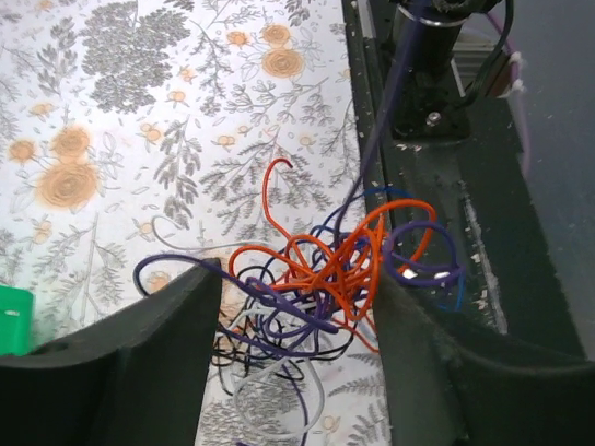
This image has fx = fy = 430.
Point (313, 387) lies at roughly 0.276 meters from the camera.
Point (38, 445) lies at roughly 0.050 meters from the camera.
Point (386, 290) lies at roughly 0.119 meters from the camera.
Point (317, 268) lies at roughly 0.315 meters from the camera.
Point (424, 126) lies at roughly 0.376 meters from the camera.
